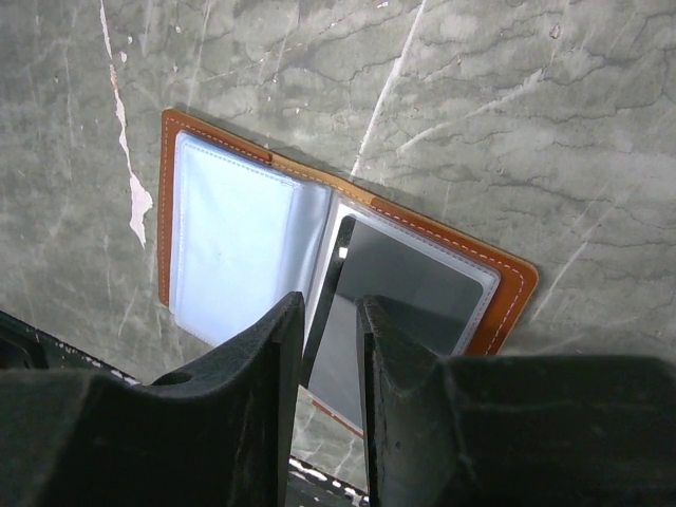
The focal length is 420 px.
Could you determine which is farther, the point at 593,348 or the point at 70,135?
the point at 70,135

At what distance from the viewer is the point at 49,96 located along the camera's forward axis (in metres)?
0.212

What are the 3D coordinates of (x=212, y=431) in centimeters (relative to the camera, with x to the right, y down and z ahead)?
(-1.7, 2.3, 5.4)

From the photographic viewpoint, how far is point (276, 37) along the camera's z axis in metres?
0.143

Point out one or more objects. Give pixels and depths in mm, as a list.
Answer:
- brown wallet [169,210]: 188 mm
- dark card [411,285]: 143 mm

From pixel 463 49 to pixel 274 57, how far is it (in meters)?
0.066

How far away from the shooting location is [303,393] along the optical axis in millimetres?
201

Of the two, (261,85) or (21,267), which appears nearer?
(261,85)

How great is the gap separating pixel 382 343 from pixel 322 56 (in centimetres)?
9.7

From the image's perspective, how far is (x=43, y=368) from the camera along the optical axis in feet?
1.077

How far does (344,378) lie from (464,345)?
0.177ft

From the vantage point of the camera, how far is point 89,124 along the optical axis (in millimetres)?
205

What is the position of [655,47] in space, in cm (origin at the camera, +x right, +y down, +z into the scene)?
(7.5, -4.9, 9.9)

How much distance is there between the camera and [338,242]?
15.4 centimetres

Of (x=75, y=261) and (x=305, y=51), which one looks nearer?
(x=305, y=51)

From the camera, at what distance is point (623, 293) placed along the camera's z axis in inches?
4.76

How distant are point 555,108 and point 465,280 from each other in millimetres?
56

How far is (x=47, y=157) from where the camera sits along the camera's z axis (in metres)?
0.232
